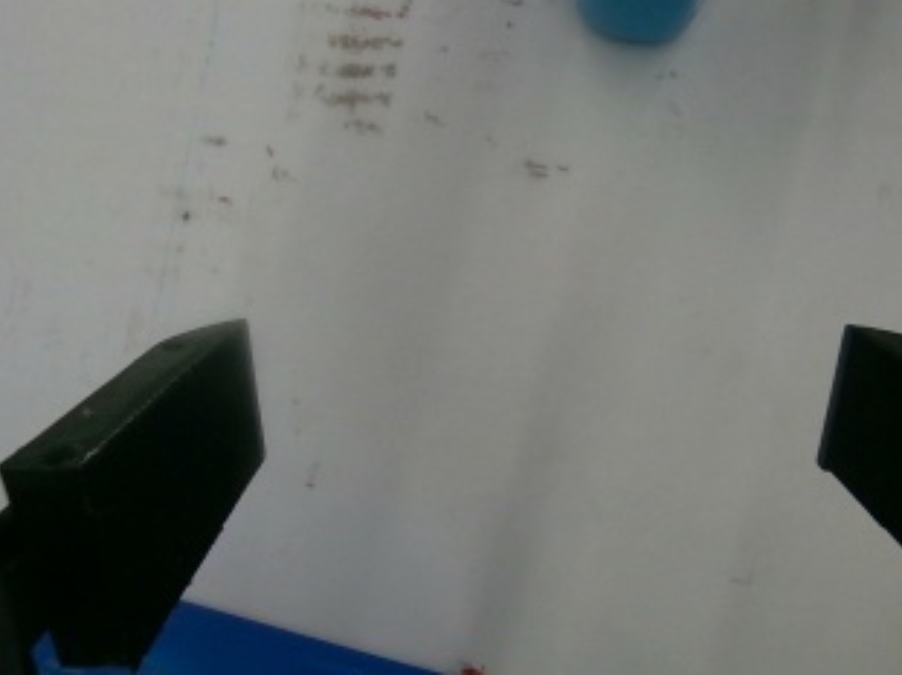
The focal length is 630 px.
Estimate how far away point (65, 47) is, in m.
0.255
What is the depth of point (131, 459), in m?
0.069
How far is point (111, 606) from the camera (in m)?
0.066
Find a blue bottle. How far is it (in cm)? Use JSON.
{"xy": [622, 18], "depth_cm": 21.7}
